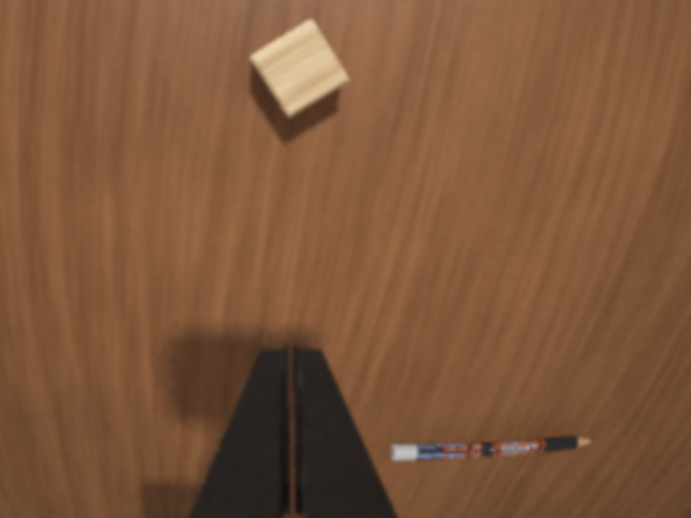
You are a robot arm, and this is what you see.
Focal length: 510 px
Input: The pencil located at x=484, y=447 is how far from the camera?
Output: 278 mm or so.
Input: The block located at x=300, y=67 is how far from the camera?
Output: 156 mm or so.
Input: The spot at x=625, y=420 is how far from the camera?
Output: 304 mm or so.
